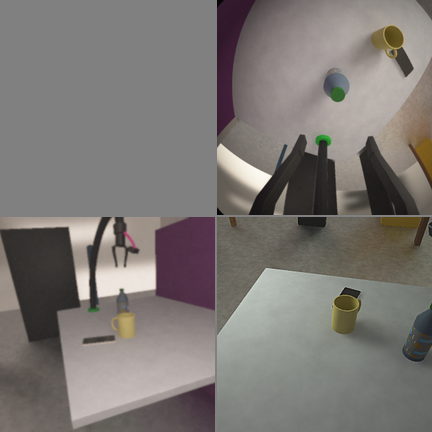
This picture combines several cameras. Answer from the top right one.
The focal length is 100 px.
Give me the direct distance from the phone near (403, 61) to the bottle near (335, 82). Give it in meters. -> 0.343 m.
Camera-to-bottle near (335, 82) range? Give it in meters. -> 0.214 m.
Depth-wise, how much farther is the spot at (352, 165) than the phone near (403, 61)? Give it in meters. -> 1.566 m.
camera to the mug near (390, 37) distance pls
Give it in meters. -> 0.234 m.
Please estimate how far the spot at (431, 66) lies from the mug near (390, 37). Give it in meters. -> 1.402 m.
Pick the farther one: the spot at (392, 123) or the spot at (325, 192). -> The spot at (392, 123).
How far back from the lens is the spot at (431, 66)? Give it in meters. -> 0.683 m.
